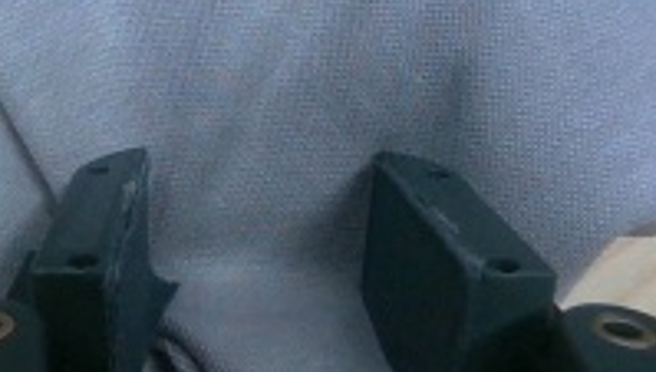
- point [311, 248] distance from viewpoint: 0.101 meters
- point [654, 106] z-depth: 0.106 meters
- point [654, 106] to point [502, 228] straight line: 0.037 meters
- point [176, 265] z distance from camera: 0.096 meters
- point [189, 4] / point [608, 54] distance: 0.057 meters
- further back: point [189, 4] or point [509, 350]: point [189, 4]
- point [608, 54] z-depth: 0.104 meters
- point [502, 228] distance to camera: 0.083 meters
